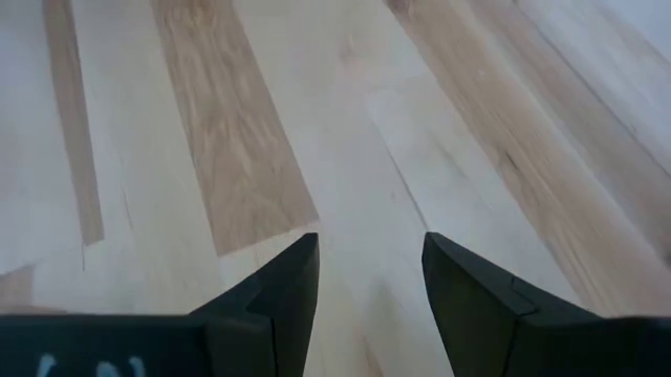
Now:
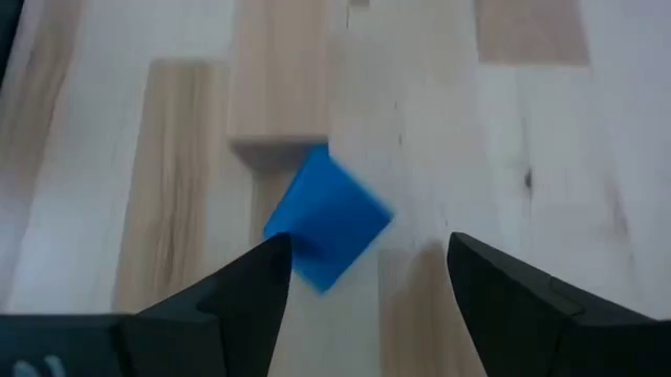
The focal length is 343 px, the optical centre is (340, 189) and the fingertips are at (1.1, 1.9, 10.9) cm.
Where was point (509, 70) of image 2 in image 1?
[247, 251]
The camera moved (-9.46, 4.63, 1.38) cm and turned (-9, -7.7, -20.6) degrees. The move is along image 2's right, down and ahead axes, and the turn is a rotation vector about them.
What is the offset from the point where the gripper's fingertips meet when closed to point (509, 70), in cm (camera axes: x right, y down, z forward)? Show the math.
Same point in image 1: (247, 251)
Lens distortion: small
With the camera's turn undone = (247, 251) rotated by (9, 7.7, 20.6) degrees = (289, 169)
Disparity in x = 289 - 509 = -220 px
Pixels from centre = 289 - 340 = -51 px
Depth = (focal length * move right - pixels from centre * move ahead) / disparity = (343 * (-9.46) - (-51) * 1.38) / (-220) = (-3244.78 - (-70.38)) / (-220) = -3174.4 / (-220) = 14.4 cm
Right of the camera = (x - centre x) * depth / focal length = (509 - 340) * 14.4 / 343 = 7.1 cm
Down from the camera = (y - centre y) * depth / focal length = (70 - 189) * 14.4 / 343 = -5.0 cm
From the fingertips = (right, down, depth) - fingertips = (7.1, -5.0, 14.4) - (1.1, 1.9, 10.9) = (6.0, -6.9, 3.5) cm
Between the fingers? no
